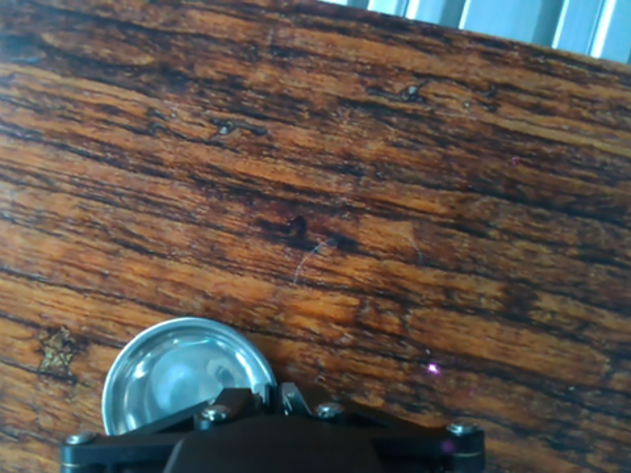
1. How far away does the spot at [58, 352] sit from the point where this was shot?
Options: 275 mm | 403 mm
275 mm
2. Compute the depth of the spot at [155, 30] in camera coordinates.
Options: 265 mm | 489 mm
265 mm
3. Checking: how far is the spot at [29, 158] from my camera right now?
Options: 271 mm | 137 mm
271 mm
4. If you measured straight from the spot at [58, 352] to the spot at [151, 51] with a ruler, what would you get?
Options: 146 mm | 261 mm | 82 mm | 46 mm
146 mm
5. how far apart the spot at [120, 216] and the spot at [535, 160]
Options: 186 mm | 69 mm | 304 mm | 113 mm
186 mm
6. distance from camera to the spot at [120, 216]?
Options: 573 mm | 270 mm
270 mm
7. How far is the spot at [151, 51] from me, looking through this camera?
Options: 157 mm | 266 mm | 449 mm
266 mm
